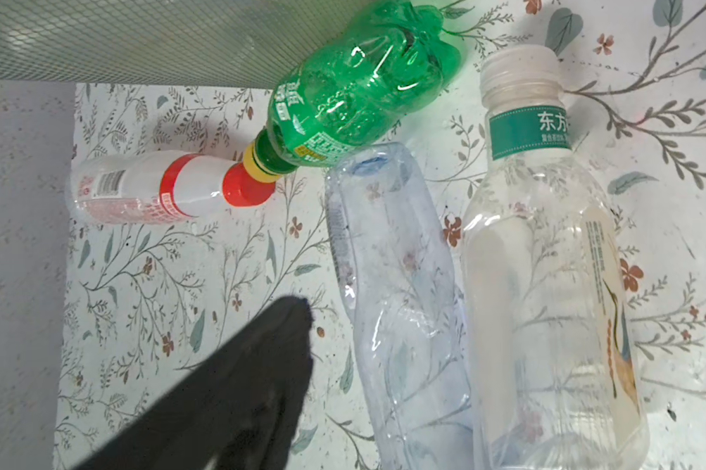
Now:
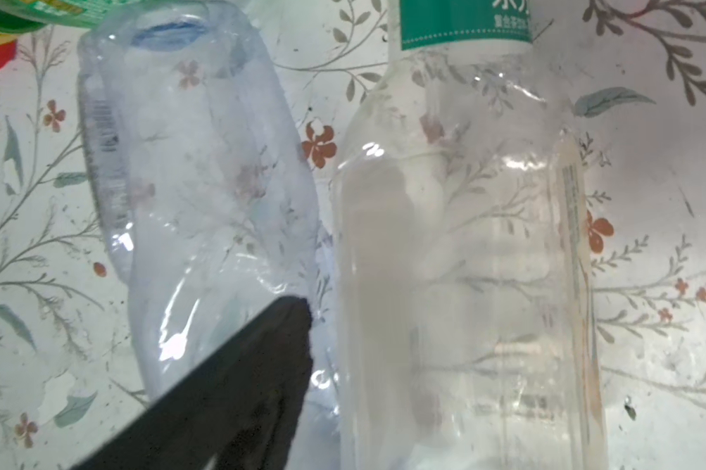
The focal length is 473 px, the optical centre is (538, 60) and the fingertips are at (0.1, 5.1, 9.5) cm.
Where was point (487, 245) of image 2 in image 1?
[560, 292]
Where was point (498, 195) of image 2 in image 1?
[565, 256]
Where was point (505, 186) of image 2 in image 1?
[568, 249]
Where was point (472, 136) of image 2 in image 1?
[545, 215]
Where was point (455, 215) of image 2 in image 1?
[539, 273]
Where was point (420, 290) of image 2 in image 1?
[520, 330]
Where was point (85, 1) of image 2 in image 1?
[328, 152]
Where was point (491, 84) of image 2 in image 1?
[554, 178]
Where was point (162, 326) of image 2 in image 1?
[365, 368]
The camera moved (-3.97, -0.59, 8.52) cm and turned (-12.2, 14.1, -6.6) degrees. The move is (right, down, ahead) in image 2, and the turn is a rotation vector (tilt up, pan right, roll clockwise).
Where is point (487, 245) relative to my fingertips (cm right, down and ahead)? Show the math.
Same point in image 1: (560, 292)
Lens distortion: small, but non-square pixels can throw off triangulation
Depth by eye ≈ 10.7 cm
Right of the camera ≈ -1.2 cm
Down from the camera ≈ 3.9 cm
From the fingertips = (right, down, depth) − fingertips = (-1.2, 3.9, 10.7) − (0.1, 5.1, 9.5) = (-1.3, -1.2, 1.2) cm
Between the fingers? no
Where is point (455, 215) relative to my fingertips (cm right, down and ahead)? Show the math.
Same point in image 1: (539, 273)
Lens distortion: small, but non-square pixels can throw off triangulation
Depth by eye ≈ 10.7 cm
Right of the camera ≈ -1.9 cm
Down from the camera ≈ 3.3 cm
From the fingertips = (right, down, depth) − fingertips = (-1.9, 3.3, 10.7) − (0.1, 5.1, 9.5) = (-2.0, -1.8, 1.2) cm
Between the fingers? no
